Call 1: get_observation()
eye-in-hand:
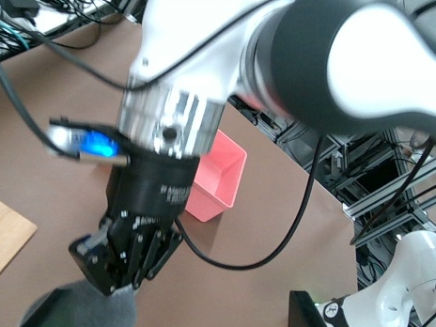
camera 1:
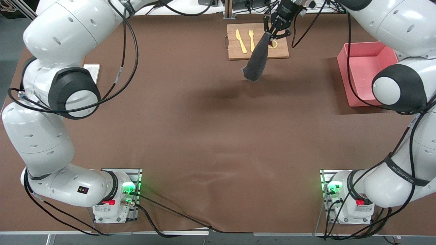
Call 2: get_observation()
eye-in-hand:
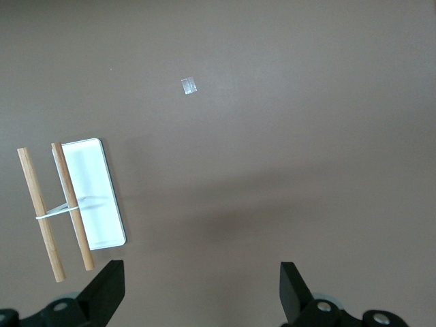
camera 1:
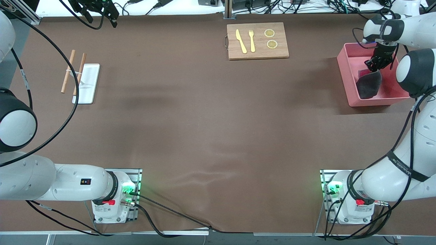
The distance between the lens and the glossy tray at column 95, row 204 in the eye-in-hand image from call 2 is 57.4 centimeters.
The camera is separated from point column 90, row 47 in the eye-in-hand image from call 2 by 52.5 centimeters.
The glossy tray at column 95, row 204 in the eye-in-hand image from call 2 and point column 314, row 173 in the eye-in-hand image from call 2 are 47.2 centimeters apart.
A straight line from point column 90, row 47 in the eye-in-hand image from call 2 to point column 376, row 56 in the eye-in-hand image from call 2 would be 56.2 centimeters long.
